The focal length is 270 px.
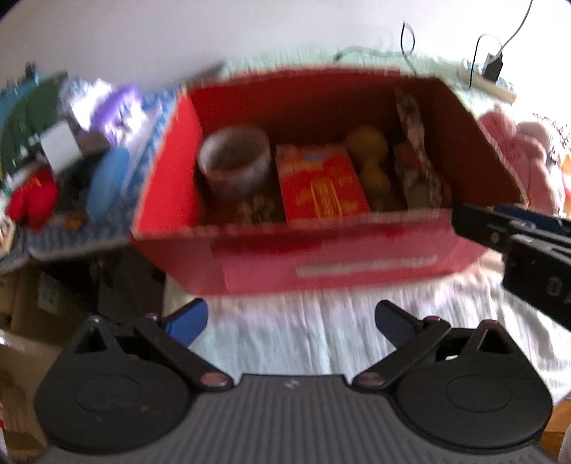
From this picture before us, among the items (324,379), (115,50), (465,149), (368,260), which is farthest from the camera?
(115,50)

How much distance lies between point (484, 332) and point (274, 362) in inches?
7.80

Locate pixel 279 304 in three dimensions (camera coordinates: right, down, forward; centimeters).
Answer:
(-1.4, 6.5, 25.6)

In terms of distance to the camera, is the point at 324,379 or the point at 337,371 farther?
the point at 337,371

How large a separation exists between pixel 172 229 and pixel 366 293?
193mm

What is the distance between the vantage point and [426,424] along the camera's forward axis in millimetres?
41

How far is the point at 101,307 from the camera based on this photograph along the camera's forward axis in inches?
26.36

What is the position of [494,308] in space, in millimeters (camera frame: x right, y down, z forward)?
(229, 80, 231)

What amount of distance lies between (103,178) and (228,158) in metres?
0.22

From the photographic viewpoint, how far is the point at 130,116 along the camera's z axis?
421 mm

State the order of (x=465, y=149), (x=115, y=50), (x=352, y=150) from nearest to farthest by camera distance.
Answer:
(x=465, y=149), (x=352, y=150), (x=115, y=50)

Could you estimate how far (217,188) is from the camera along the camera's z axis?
279 millimetres

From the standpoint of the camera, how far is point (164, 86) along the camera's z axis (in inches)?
22.61

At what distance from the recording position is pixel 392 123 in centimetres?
29.9

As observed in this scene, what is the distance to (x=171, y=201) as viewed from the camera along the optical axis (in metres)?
0.21

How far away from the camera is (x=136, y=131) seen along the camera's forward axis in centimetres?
42.8

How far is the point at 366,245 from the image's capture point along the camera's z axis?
170mm

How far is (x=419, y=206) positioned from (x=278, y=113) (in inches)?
7.62

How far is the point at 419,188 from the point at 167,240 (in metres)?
0.26

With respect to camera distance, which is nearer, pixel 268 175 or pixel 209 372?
pixel 209 372

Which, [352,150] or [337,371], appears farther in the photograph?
[352,150]

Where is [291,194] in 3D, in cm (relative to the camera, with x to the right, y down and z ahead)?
(-0.2, -4.3, 26.1)

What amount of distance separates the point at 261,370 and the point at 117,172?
372mm
